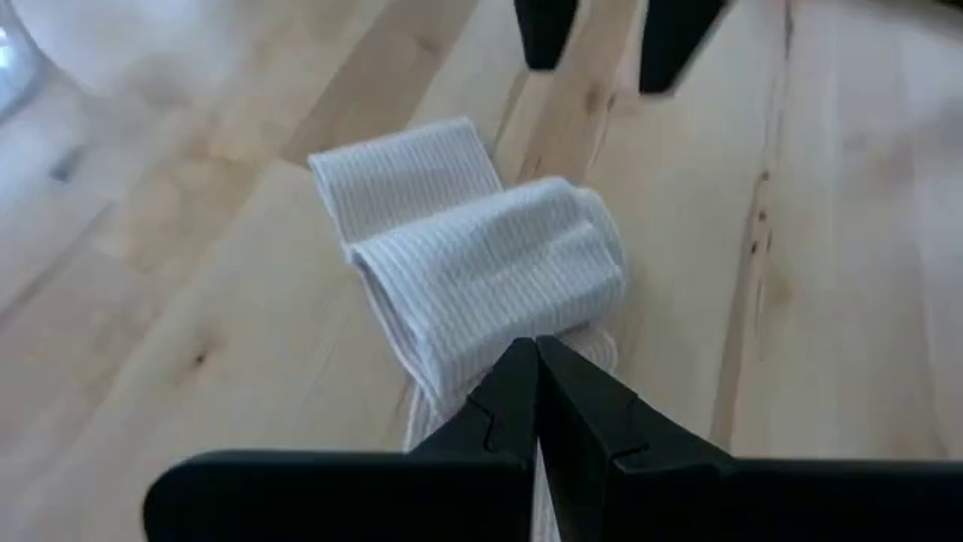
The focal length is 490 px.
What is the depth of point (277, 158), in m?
0.213
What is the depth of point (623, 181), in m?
0.239
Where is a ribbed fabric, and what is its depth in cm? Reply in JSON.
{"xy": [489, 264], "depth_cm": 16.4}
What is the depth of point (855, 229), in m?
0.250
